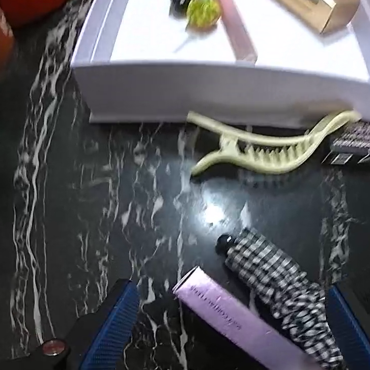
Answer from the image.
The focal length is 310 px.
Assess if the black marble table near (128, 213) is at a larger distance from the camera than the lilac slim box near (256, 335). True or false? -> True.
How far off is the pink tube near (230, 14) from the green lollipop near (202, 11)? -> 0.028 meters.
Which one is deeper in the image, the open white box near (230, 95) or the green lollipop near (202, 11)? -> The green lollipop.
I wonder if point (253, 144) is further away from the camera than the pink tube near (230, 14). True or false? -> False.
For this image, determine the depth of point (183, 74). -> 0.164 meters.
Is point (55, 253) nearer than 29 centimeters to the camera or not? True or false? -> True.
